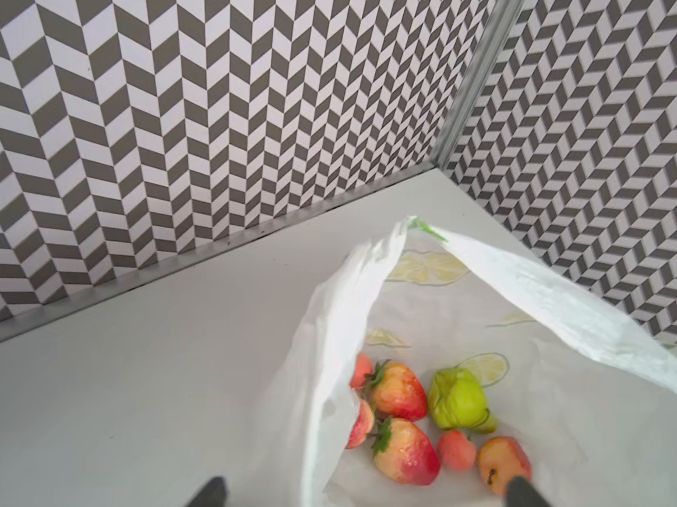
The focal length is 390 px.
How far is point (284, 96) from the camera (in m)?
0.469
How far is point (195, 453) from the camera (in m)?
0.369
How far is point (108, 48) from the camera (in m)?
0.314
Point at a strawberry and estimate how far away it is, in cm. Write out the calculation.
Location: (406, 459)
Edges: (374, 442), (440, 463)
Size in the image = sqrt((440 - 374)^2 + (463 - 442)^2) = 69 px
Real size: about 6.7 cm
Depth = focal length * real size / size in the image = 390 * 6.7 / 69 = 37.9 cm
